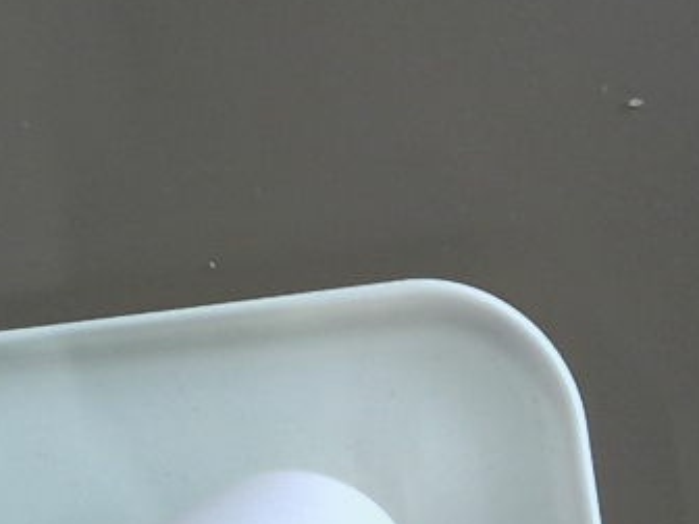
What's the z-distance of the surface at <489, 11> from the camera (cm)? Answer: 21.7 centimetres.
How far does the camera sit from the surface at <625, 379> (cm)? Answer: 21.5 centimetres.
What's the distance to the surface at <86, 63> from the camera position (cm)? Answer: 24.9 centimetres.
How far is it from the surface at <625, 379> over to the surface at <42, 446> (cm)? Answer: 15.2 centimetres.
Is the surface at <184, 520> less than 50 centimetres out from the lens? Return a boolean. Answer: True
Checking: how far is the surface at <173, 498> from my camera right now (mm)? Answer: 250 millimetres.
